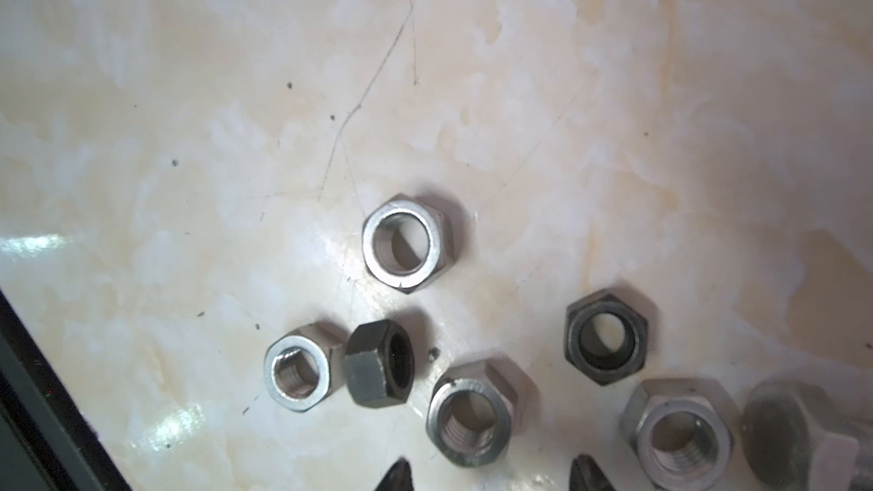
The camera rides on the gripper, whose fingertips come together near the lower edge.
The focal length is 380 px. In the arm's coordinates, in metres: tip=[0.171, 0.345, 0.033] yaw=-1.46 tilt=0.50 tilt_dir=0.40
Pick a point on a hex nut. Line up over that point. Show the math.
Hex nut: at (379, 359)
Going straight down, the gripper lands at: (493, 458)
Offset right in the image ≈ -0.029 m
Offset up in the image ≈ 0.026 m
Image right, in the arm's axes = (cos(yaw), sin(yaw)) = (cos(-1.46), sin(-1.46)) = (0.111, -0.994)
Image up, in the arm's axes = (-sin(yaw), cos(yaw)) = (0.994, 0.111)
Move = offset right × image right + offset up × image up = -0.029 × (0.111, -0.994) + 0.026 × (0.994, 0.111) = (0.023, 0.032) m
New position = tip + move = (0.171, 0.345) + (0.023, 0.032) = (0.194, 0.377) m
Length of the move = √(0.023² + 0.032²) = 0.039 m
Lined up before moving (within 0.02 m)? 0.039 ≥ 0.02, so no
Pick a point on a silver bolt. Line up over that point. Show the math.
Silver bolt: at (818, 456)
Going straight down, the gripper lands at: (493, 458)
Offset right in the image ≈ 0.074 m
Offset up in the image ≈ 0.011 m
Image right, in the arm's axes = (cos(yaw), sin(yaw)) = (cos(-1.46), sin(-1.46)) = (0.111, -0.994)
Image up, in the arm's axes = (-sin(yaw), cos(yaw)) = (0.994, 0.111)
Move = offset right × image right + offset up × image up = 0.074 × (0.111, -0.994) + 0.011 × (0.994, 0.111) = (0.019, -0.072) m
New position = tip + move = (0.171, 0.345) + (0.019, -0.072) = (0.190, 0.273) m
Length of the move = √(0.019² + (-0.072)²) = 0.074 m
Lined up before moving (within 0.02 m)? 0.074 ≥ 0.02, so no
